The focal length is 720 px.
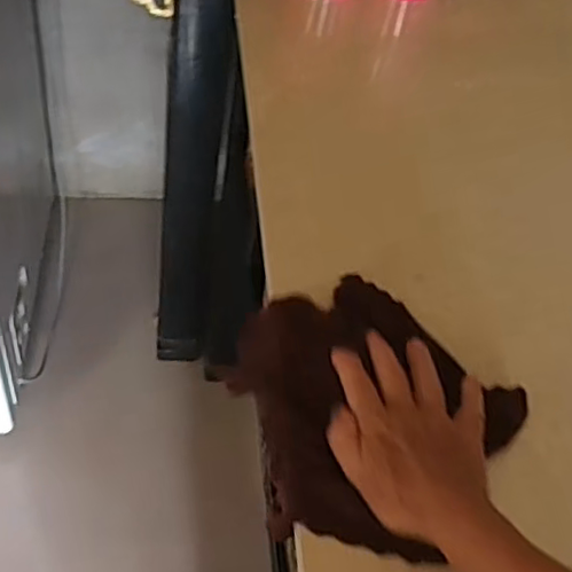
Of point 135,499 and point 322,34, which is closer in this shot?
point 322,34

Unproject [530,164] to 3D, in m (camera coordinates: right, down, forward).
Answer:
(0.266, -0.135, 0.855)

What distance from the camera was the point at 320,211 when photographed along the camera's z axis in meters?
0.756

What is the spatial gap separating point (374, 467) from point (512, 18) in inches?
33.03

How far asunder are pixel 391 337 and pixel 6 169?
1.333m

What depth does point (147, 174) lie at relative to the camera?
1.902 m

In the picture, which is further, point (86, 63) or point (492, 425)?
point (86, 63)

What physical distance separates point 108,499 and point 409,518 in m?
1.159

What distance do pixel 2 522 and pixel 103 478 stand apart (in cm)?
22.4

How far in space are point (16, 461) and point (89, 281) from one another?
0.467 meters

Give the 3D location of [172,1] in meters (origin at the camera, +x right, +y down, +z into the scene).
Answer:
(-0.167, -0.412, 1.040)

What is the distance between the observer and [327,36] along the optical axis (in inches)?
38.42

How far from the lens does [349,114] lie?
1.019 meters

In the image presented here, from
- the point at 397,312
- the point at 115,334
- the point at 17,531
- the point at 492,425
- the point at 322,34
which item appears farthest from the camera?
the point at 115,334

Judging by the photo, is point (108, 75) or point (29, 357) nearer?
point (29, 357)

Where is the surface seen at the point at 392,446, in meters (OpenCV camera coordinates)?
(0.064, 0.100, 0.458)

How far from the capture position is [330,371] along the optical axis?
51.8 cm

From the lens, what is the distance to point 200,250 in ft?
4.307

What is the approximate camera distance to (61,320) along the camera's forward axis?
1.582m

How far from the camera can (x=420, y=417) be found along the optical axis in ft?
1.589

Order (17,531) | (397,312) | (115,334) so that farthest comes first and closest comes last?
(115,334) > (17,531) > (397,312)

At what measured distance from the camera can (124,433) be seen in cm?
149.3

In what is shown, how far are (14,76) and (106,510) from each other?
96.3 cm
